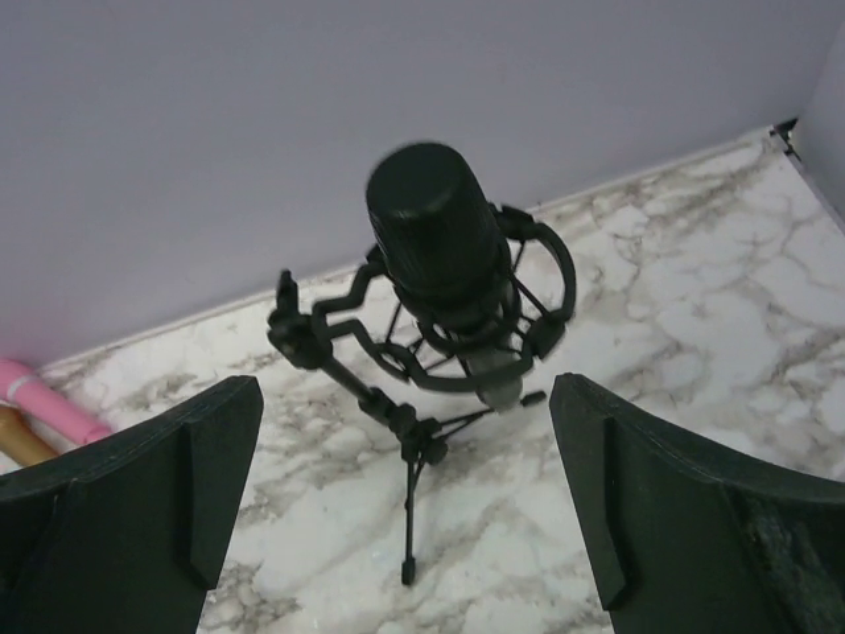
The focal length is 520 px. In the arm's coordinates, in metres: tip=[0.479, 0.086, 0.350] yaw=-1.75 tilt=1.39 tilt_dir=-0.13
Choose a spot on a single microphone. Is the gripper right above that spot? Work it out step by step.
Single microphone: pixel (440, 245)
Where the gripper would land: (527, 531)
Gap right in the picture ≈ 0.010 m, ignoring height (the point only appears left of the landing spot because of the viewpoint)
Gap up in the picture ≈ 0.055 m
Picture right, in the arm's axes = (cos(yaw), sin(yaw)) = (cos(-1.75), sin(-1.75)) = (-0.178, -0.984)
Picture up, in the arm's axes = (-sin(yaw), cos(yaw)) = (0.984, -0.178)
Move = gap right × picture right + gap up × picture up = 0.010 × (-0.178, -0.984) + 0.055 × (0.984, -0.178) = (0.052, -0.020) m
New position = tip + move = (0.479, 0.086) + (0.052, -0.020) = (0.531, 0.066) m
Length of the move = √(0.052² + (-0.020)²) = 0.056 m
Lined up (within 0.02 m)? 0.056 ≥ 0.02, so no
